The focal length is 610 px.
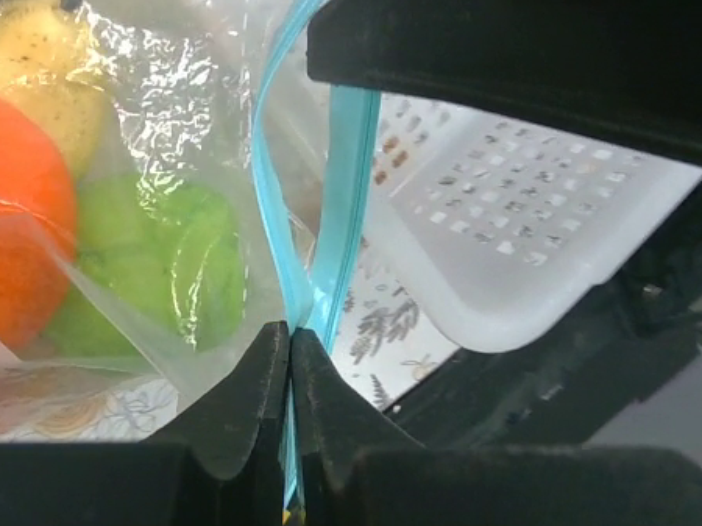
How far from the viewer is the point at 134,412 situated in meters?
0.28

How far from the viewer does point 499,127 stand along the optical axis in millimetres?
318

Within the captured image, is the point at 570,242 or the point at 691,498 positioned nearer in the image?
the point at 691,498

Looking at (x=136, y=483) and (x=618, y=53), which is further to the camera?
(x=618, y=53)

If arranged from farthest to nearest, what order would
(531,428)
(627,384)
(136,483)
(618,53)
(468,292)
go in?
(627,384), (531,428), (468,292), (618,53), (136,483)

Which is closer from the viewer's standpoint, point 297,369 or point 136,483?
point 136,483

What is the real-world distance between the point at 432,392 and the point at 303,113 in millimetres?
212

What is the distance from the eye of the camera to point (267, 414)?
8.9 centimetres

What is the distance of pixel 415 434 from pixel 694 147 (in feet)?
0.93

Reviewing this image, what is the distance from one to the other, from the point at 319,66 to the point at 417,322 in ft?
0.78

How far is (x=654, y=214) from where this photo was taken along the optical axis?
0.825 feet

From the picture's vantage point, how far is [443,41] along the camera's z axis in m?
0.11

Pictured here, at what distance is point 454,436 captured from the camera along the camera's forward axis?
0.37 metres

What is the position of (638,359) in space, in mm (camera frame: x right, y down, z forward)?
(194, 66, 432)

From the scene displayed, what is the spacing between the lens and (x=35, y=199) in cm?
12.1

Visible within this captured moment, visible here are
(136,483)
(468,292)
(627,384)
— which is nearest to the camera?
(136,483)

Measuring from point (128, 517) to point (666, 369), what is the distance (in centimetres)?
48.2

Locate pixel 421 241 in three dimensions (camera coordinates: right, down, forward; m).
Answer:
(0.031, -0.010, 0.276)

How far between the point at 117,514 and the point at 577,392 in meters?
0.42

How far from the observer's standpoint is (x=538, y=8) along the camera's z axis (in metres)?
0.10

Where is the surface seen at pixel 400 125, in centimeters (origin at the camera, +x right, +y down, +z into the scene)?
(2.4, -6.8, 30.7)

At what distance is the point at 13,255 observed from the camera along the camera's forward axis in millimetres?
117
